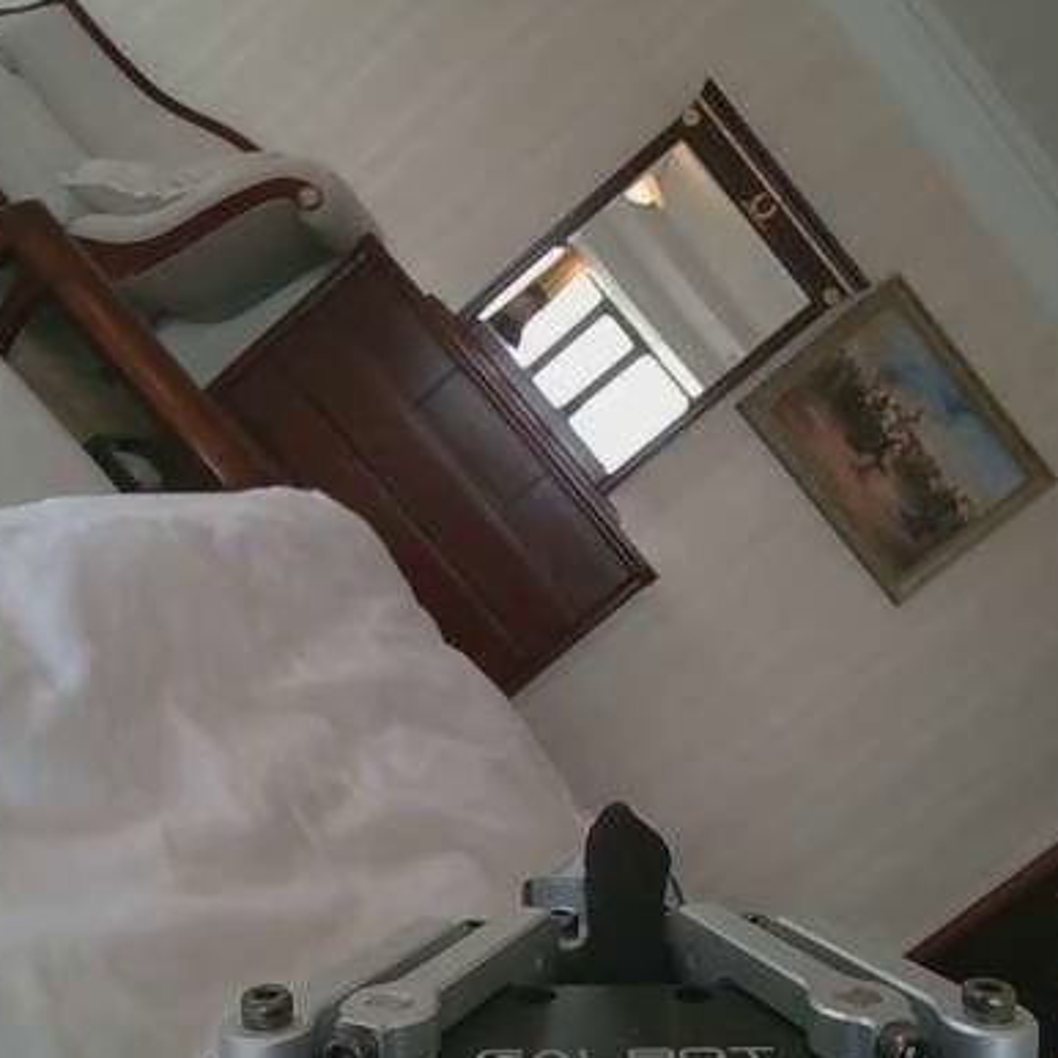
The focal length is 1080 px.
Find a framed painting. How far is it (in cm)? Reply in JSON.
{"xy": [878, 417], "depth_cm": 328.3}
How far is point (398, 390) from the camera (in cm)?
284.9
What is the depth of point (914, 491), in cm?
332.1
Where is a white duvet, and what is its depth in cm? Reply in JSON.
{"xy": [31, 779], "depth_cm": 47.2}
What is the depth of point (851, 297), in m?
3.21
